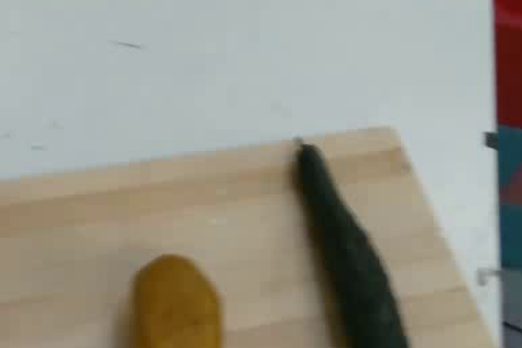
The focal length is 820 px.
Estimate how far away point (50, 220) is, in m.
0.540
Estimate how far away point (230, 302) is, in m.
0.525
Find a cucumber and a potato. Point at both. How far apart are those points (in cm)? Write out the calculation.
Cucumber: pixel (373, 329), depth ≈ 48.7 cm
Potato: pixel (178, 326), depth ≈ 44.9 cm
Difference in the image plane ≈ 11.3 cm
Depth difference = 48.7 − 44.9 = 3.8 cm
Total distance = √(difference in the image plane² + depth difference²) = √(11.3² + 3.8²) = 11.9 cm
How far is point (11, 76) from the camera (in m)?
0.604
